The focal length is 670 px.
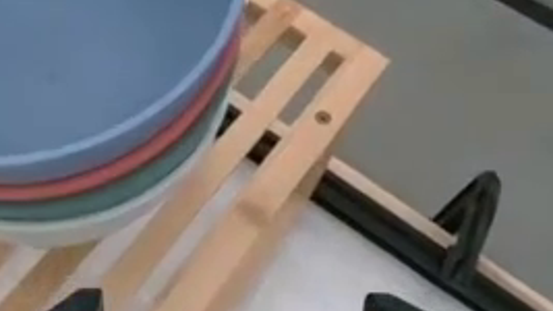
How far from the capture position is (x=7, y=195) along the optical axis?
19.7 cm

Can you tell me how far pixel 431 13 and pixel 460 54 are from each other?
0.460 ft

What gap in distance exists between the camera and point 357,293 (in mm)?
507

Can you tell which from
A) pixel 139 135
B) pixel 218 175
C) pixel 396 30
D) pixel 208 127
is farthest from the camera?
pixel 396 30

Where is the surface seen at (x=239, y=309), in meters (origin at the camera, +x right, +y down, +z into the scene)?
(-0.028, 0.111, 0.482)

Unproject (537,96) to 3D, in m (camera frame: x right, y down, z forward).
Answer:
(0.610, -0.136, 1.733)

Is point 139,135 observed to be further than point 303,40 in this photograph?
No

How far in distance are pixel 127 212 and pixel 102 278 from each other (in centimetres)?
7.2

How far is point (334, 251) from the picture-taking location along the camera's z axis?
51.9cm

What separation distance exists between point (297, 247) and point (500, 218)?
111.4 centimetres

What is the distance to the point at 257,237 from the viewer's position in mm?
320

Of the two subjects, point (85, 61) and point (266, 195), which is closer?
point (85, 61)

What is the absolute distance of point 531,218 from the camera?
154.6 centimetres

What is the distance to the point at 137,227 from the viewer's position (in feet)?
1.092

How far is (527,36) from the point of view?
183.1 cm

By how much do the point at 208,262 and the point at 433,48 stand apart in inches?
60.35

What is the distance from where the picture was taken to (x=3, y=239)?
23.3 centimetres

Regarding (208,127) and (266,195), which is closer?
(208,127)

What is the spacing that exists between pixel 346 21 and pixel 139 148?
1.591 metres

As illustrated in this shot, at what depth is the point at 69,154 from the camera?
0.183 meters

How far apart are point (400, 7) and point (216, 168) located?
5.109 feet

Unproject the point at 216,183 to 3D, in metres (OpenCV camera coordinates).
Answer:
(-0.030, 0.014, 0.326)

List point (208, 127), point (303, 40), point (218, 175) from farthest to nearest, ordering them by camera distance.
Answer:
point (303, 40)
point (218, 175)
point (208, 127)
